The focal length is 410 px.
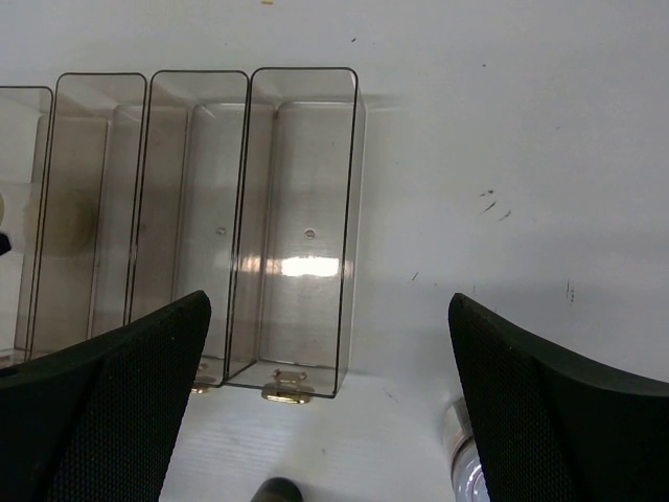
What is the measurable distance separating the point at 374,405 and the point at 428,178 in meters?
0.19

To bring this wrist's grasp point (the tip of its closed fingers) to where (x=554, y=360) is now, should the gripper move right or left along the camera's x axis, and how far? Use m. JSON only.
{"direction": "right", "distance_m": 0.050}

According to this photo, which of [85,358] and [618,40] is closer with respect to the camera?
[85,358]

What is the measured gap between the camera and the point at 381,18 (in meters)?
0.34

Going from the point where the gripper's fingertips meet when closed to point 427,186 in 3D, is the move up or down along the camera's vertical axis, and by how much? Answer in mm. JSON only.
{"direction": "up", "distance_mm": 69}

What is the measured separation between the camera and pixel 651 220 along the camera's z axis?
1.005 feet

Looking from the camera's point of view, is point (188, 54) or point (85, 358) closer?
point (85, 358)

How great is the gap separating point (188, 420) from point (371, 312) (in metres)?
0.18

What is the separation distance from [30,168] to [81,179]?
0.06 metres

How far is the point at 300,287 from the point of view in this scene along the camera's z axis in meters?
0.34

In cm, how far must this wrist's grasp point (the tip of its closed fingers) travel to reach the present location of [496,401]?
6.7

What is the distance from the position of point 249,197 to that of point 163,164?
87 mm

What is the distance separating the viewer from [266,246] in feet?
1.14

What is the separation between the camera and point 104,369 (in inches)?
3.32

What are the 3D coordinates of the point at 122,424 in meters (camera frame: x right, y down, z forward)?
(-0.050, 0.040, 0.092)

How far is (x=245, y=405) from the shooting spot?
345mm

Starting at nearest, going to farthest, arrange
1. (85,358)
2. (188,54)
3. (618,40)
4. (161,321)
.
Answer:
1. (85,358)
2. (161,321)
3. (618,40)
4. (188,54)

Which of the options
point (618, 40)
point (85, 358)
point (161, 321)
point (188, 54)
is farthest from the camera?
point (188, 54)

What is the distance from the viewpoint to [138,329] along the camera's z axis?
0.10m

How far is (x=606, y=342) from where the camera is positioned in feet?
1.01

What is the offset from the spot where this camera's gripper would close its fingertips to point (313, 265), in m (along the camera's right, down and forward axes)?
(-0.020, -0.005, 0.193)

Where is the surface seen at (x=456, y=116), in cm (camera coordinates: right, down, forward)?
(9.1, -10.6, 33.1)

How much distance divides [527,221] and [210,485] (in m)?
0.34

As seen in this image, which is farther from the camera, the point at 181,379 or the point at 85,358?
the point at 181,379

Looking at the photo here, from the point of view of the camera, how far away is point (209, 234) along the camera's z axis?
1.169 feet

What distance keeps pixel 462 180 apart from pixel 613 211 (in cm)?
11.5

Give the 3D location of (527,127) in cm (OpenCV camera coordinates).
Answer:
(14.5, -9.6, 32.3)
